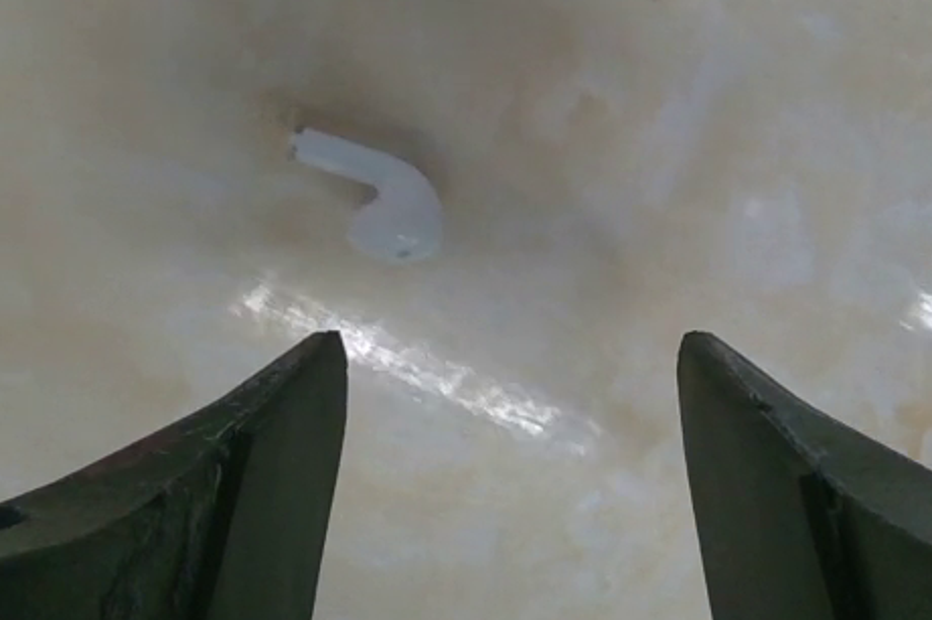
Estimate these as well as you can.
- lens-to-white earbud near [394, 229] distance: 169 millimeters
